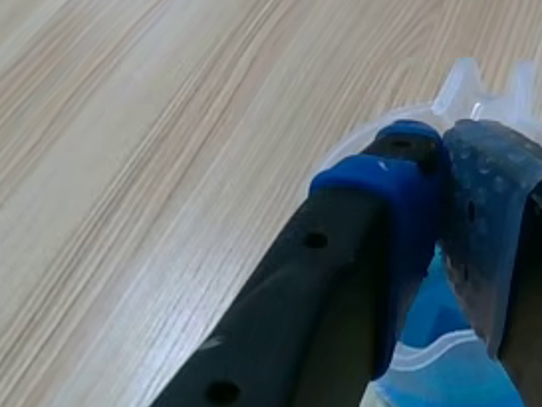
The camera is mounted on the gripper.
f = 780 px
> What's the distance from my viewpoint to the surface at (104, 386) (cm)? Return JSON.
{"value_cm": 32.4}
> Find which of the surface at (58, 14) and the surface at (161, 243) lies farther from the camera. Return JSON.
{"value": "surface at (58, 14)"}
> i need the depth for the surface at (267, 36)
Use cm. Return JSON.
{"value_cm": 45.6}
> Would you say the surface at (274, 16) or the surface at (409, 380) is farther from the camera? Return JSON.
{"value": "surface at (274, 16)"}
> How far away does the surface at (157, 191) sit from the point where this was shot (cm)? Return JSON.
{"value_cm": 39.1}
